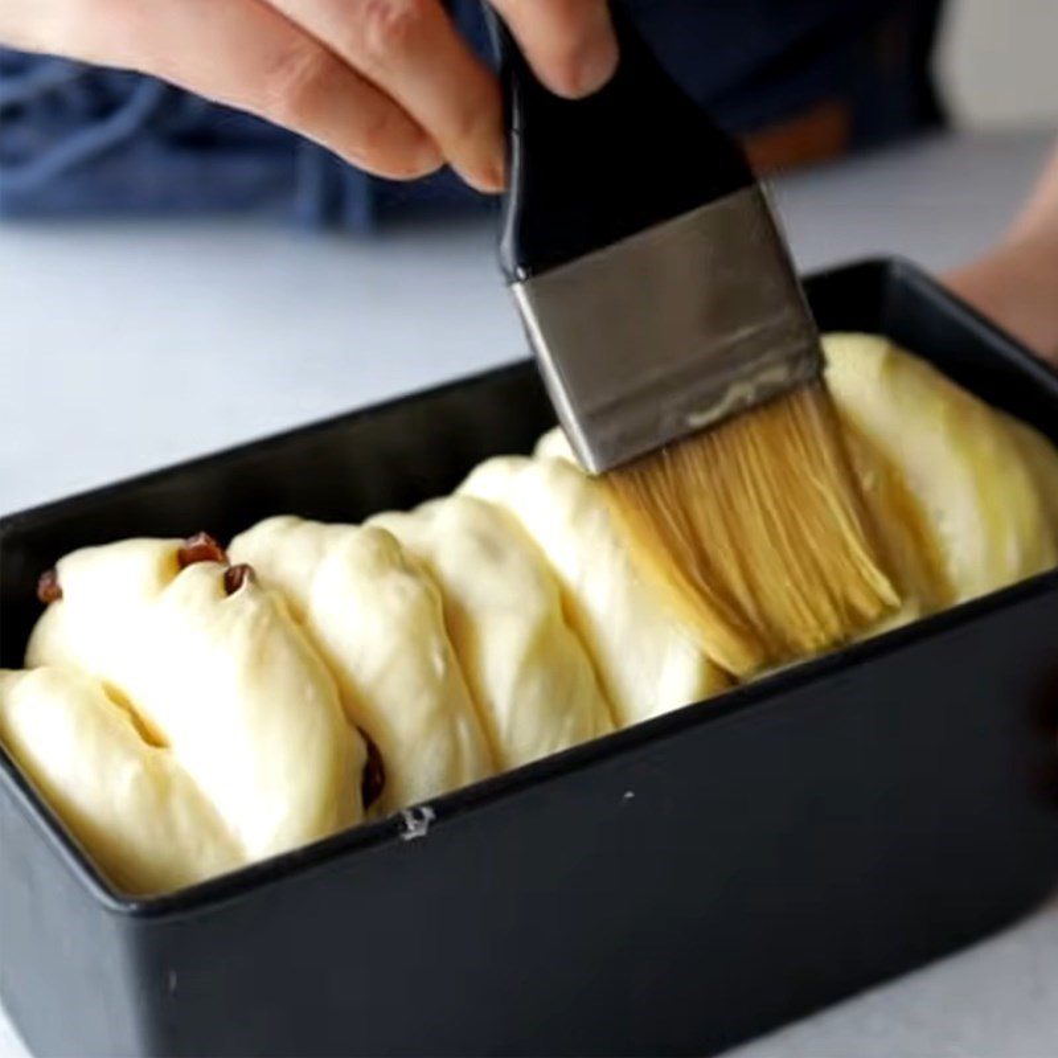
[request] Estimate how far from the lens the brush bristle is. In centimeters, please. Return JSON.
[reply] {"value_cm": 79.2}
[request] The bread dough at x=212, y=685 to the brush bristle at x=758, y=534, how far (centimeters)? Return JSON.
[reply] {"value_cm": 11.9}
[request] Let me know the depth of the metal brush ferrule. In centimeters, please. Return JSON.
[reply] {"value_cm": 77.9}
[request] i need the depth for the bread dough at x=212, y=685
In centimeters, please. Return JSON.
[reply] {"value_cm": 74.4}
[request] I'd like to know the distance between the metal brush ferrule at x=671, y=329 and point x=624, y=811. In centimeters, please. Return JSON.
[reply] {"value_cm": 10.1}
[request] How distant is point x=167, y=668 from point x=675, y=860 (centimeters)? Return JSON.
[reply] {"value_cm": 10.3}
[request] Depth estimate for point x=624, y=811, please. In centimeters, please. Return JSON.
[reply] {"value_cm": 73.6}
[request] Would you say point x=167, y=668 lies more than 100 cm from where the camera is? Return JSON.
[reply] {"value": false}
